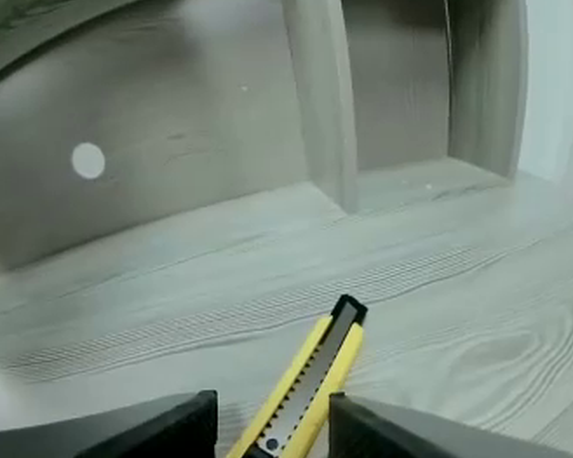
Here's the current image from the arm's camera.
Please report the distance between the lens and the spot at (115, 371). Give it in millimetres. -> Estimated at 137 millimetres.
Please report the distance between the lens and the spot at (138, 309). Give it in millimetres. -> The depth is 191 millimetres.
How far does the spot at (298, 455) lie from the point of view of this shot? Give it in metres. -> Maybe 0.086 metres.
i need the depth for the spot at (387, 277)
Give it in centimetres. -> Roughly 18.5 centimetres.
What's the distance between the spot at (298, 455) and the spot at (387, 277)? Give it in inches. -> Best guess: 5.3 inches.
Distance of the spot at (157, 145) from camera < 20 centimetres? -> No.
